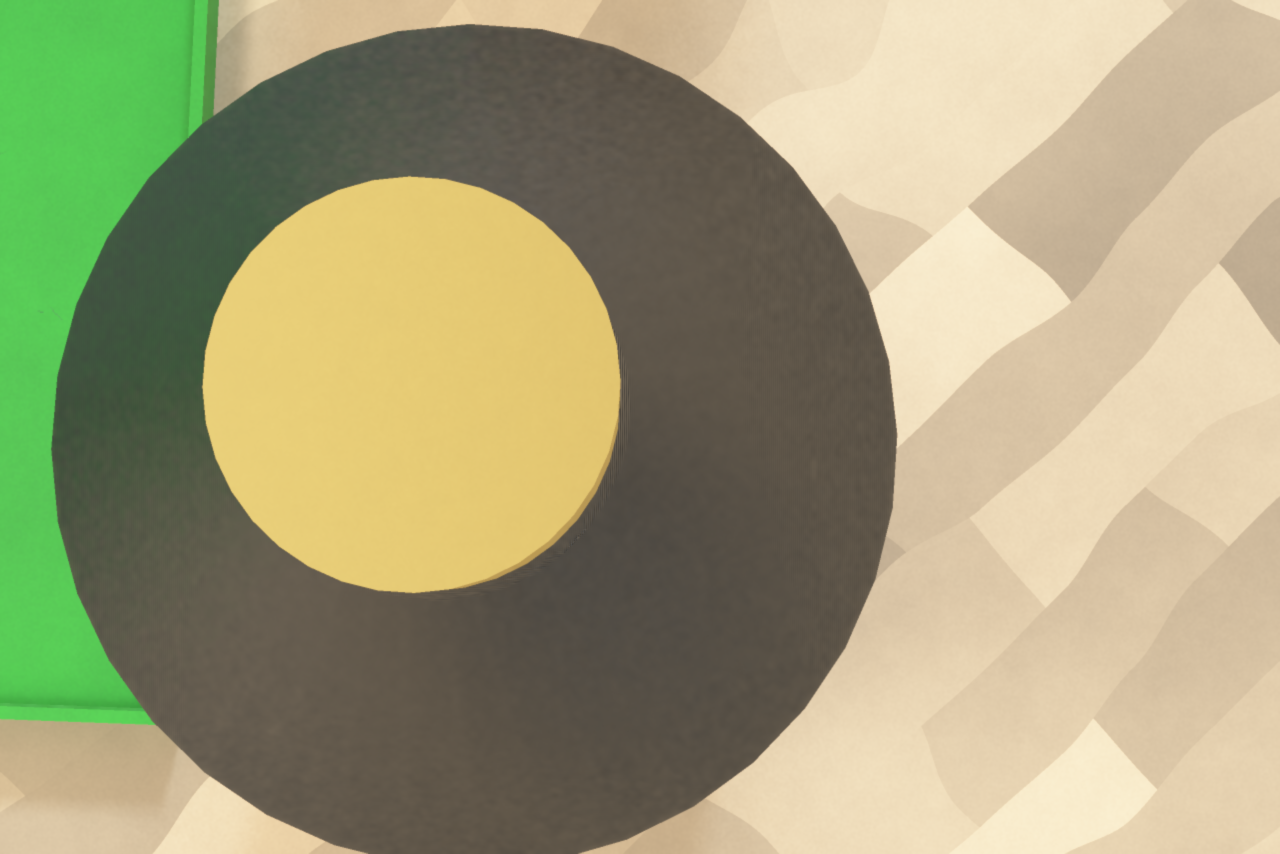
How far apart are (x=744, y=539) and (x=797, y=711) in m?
0.034

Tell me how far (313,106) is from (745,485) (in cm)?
5.8

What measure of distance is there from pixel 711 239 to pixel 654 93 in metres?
0.027

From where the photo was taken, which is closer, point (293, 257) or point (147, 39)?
point (293, 257)

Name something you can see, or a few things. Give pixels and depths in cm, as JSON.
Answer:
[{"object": "bottle", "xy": [474, 444], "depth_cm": 17.5}]

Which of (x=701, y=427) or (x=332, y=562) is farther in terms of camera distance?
(x=701, y=427)

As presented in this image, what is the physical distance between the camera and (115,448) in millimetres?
233

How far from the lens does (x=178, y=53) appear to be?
0.487 meters

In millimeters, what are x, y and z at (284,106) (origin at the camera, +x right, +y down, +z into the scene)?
(-36, -32, 244)

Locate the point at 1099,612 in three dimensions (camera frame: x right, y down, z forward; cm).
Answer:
(9.2, 3.7, 48.5)

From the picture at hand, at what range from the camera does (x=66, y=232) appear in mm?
485

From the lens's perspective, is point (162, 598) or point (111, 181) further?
point (111, 181)

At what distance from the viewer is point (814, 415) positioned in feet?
0.770

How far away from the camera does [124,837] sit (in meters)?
0.481

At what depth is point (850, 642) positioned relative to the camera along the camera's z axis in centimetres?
48.4

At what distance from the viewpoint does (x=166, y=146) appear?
486 millimetres

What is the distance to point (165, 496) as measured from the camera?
0.221m

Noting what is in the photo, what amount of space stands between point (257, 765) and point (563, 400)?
8.2cm
